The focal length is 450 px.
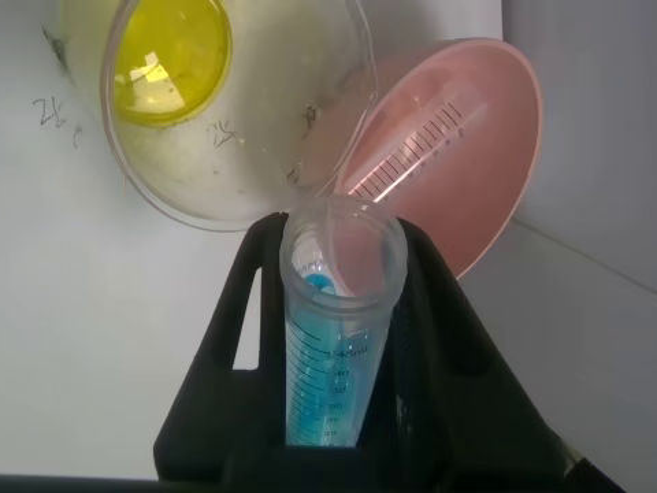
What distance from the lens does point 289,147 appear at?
10.21 inches

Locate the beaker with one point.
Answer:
[222,103]

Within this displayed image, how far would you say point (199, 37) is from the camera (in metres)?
0.197

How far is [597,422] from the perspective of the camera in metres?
0.445

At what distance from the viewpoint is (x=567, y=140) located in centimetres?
33.3

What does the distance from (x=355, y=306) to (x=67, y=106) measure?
6.42 inches

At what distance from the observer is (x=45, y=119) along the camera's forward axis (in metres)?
0.182

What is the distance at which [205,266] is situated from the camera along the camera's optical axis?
0.876 feet

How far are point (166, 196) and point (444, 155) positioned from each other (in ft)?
0.568

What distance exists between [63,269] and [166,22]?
129 mm

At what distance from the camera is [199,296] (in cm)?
27.5

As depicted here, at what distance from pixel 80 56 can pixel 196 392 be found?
0.546 feet

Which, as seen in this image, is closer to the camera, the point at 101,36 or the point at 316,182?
the point at 101,36

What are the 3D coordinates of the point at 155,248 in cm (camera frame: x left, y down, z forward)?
(9.6, 0.1, 24.1)

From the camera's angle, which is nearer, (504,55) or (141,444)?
(504,55)

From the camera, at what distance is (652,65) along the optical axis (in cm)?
25.4

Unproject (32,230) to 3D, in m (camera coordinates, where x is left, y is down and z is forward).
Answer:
(0.139, -0.007, 0.199)

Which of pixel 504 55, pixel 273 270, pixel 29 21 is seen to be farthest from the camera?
pixel 504 55
